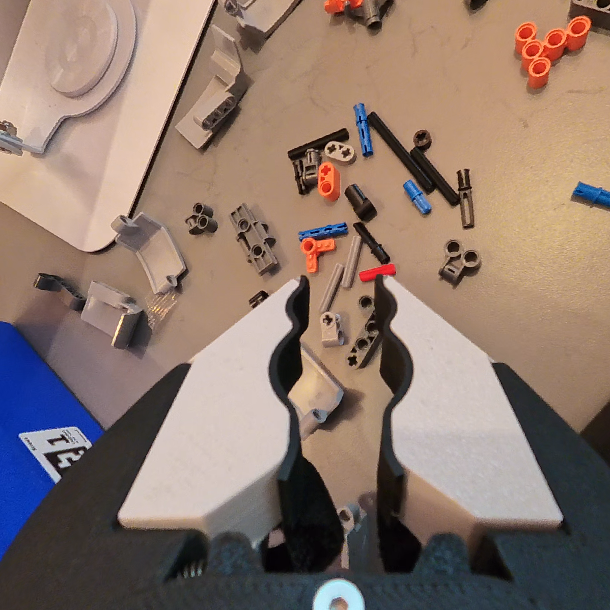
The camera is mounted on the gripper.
From this vantage point, how far off is the tabletop at x=541, y=131? Tell me briefly. Answer: Maybe 15.6 cm.
Which of the point at x=462, y=499 and the dark grey beam at x=365, y=337 is at the greater distance from the camera? Answer in a sentence. Answer: The dark grey beam at x=365, y=337 is deeper.
I'm trying to figure out if the point at x=203, y=64 or the small grey connector at x=331, y=327 is closer to the camera. Which? Tell me briefly. Answer: The small grey connector at x=331, y=327, I think.
